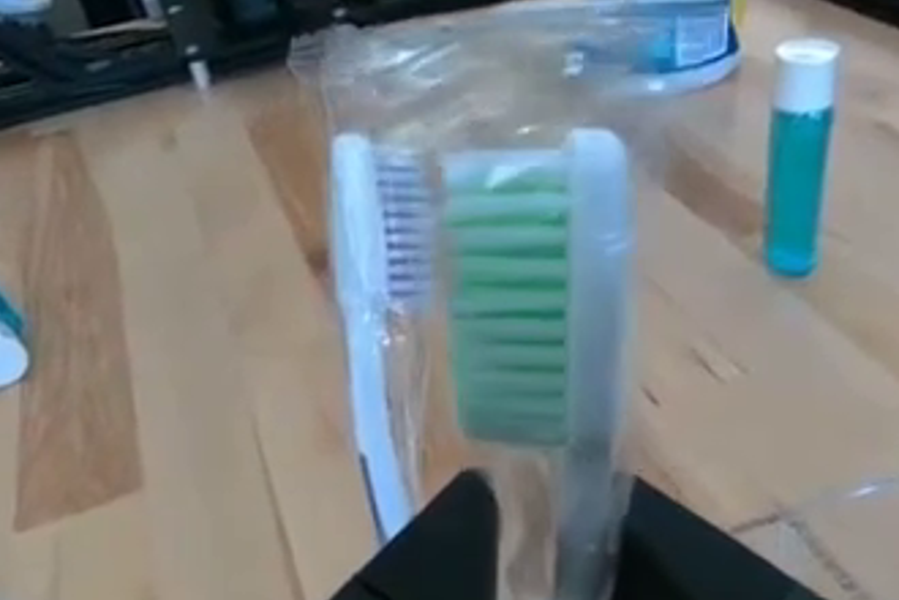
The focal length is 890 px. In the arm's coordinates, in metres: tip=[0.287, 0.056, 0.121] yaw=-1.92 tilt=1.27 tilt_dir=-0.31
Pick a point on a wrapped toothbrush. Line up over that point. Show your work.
Wrapped toothbrush: pixel (529, 328)
Where the gripper would land: (548, 505)
Offset right in the image ≈ 0.000 m
Offset up in the image ≈ -0.004 m
Image right, in the arm's axes = (cos(yaw), sin(yaw)) = (cos(-1.92), sin(-1.92)) = (-0.342, -0.940)
Image up, in the arm's axes = (-sin(yaw), cos(yaw)) = (0.940, -0.342)
Move = offset right × image right + offset up × image up = 0.000 × (-0.342, -0.940) + (-0.004) × (0.940, -0.342) = (-0.004, 0.001) m
Goal = tip + move = (0.287, 0.056) + (-0.004, 0.001) = (0.283, 0.057) m
Length of the move = √((-0.004)² + 0.001²) = 0.004 m
Lined up before the move (within 0.02 m)? 0.004 < 0.02, so yes
